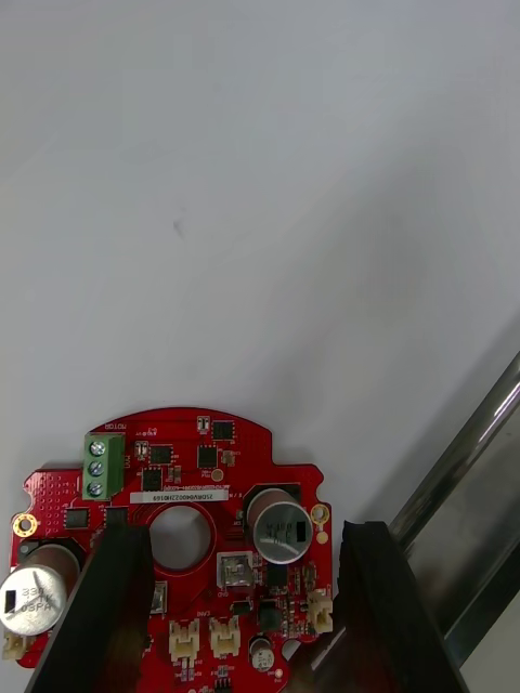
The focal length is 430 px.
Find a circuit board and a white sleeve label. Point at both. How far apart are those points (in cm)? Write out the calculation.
Circuit board: at (210, 624), depth ≈ 11.8 cm
White sleeve label: at (183, 494), depth ≈ 12.3 cm
Offset in the image plane ≈ 3.6 cm
Depth offset = 12.3 − 11.8 = 0.5 cm
Distance = √(offset in the image plane² + depth offset²) = √(3.6² + 0.5²) = 3.6 cm
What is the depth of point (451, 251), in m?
0.139
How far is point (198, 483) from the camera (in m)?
0.124
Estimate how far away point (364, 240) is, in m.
0.134
